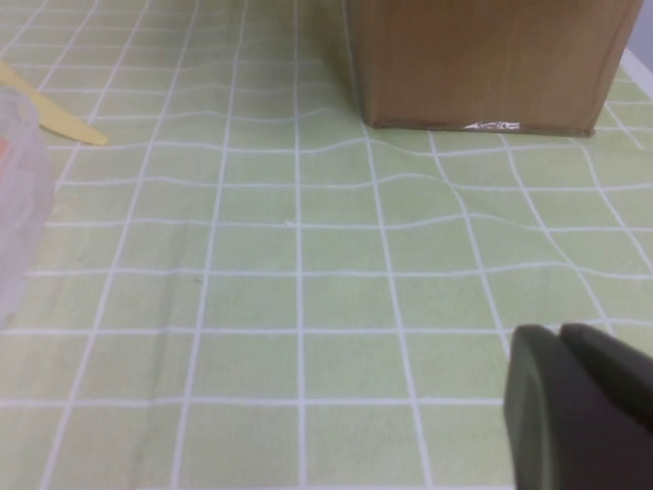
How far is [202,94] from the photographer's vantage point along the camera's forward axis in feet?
1.52

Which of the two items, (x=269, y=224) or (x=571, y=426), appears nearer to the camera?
(x=571, y=426)

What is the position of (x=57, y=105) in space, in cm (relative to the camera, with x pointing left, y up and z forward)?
(18.6, 10.4, 44.3)

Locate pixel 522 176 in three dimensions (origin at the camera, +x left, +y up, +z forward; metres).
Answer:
(-0.130, 0.048, 0.395)

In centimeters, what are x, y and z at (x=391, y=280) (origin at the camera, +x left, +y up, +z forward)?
(-3.8, -1.5, 32.0)

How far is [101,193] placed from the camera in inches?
14.52

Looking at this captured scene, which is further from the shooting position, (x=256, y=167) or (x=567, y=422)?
(x=256, y=167)

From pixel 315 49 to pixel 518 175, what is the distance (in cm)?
21.9

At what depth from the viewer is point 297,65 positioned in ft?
1.64

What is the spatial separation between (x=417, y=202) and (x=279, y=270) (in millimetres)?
101

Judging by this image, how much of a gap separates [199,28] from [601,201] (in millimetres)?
374

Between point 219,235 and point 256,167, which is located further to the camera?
point 256,167

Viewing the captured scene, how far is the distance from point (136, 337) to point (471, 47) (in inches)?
10.70

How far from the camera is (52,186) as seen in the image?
35.8cm

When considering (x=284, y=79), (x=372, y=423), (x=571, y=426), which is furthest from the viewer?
(x=284, y=79)

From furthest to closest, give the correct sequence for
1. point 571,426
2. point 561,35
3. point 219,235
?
1. point 561,35
2. point 219,235
3. point 571,426

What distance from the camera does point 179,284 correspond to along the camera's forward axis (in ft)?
1.03

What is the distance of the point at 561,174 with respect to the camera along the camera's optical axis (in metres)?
0.40

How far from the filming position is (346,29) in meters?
0.56

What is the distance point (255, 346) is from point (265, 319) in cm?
1.8

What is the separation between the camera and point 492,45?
1.294ft

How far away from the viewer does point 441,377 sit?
0.898ft

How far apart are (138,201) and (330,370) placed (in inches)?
6.46
